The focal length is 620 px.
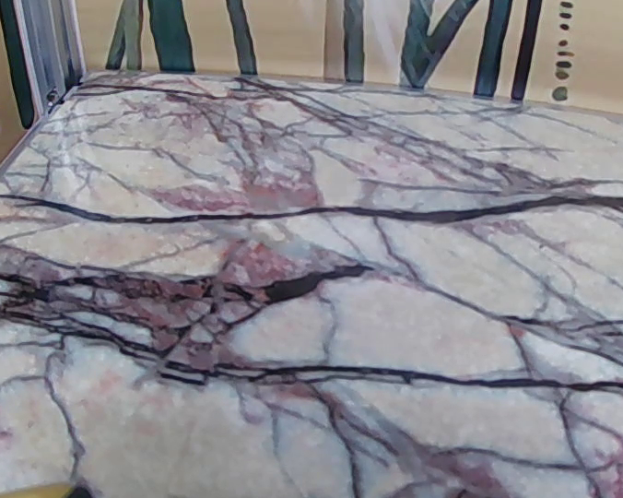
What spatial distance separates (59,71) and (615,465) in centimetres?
46.7

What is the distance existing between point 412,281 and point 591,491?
0.405 ft

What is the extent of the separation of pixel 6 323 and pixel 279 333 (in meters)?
0.127

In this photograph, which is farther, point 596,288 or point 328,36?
point 328,36

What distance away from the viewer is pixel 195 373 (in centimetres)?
24.0

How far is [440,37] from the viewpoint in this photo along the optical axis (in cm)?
41.6

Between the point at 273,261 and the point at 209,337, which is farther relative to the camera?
the point at 273,261

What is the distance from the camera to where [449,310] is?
264mm

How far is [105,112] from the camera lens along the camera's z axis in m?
0.389

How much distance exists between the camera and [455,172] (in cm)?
33.9

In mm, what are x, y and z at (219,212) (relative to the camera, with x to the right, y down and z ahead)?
(-47, -18, 313)

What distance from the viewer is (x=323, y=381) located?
0.237 meters

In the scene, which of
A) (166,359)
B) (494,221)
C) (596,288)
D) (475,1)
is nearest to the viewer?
(166,359)

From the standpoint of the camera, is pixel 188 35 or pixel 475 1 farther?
pixel 188 35

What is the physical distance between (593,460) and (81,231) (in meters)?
0.260

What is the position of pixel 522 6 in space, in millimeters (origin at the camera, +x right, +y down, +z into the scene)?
(145, -169, 388)

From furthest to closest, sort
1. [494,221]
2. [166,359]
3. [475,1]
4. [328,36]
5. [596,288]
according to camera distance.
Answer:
[328,36] > [475,1] > [494,221] > [596,288] > [166,359]

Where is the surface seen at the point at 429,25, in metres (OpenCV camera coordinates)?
(0.081, -0.158, 0.411)

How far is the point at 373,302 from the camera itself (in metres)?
0.267

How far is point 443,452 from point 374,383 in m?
0.040

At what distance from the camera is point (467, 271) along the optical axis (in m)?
0.281

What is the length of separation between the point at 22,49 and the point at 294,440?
388 millimetres

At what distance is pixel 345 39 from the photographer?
430mm
